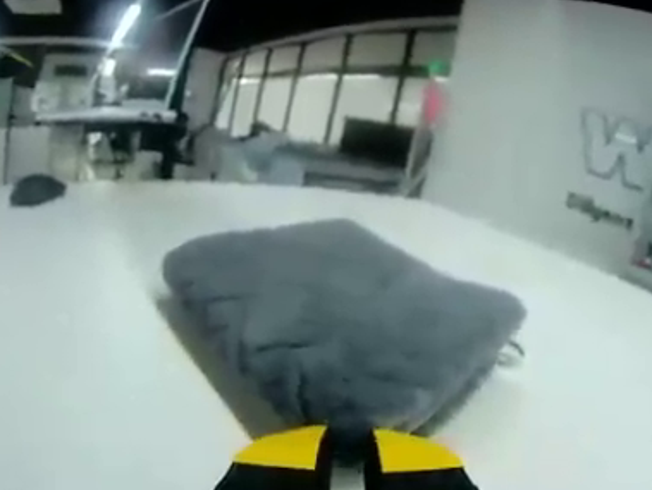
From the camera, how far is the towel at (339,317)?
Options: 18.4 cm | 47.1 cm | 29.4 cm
18.4 cm
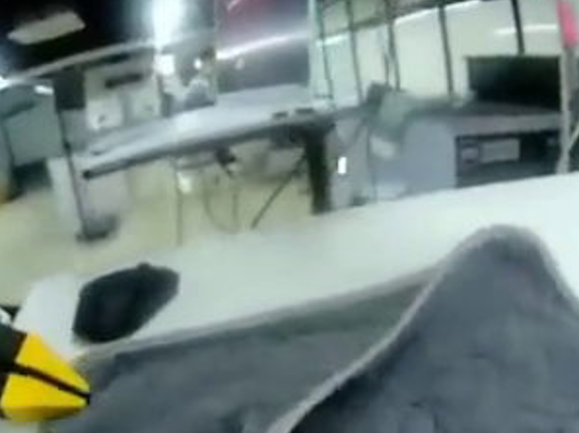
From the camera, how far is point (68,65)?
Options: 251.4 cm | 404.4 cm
404.4 cm
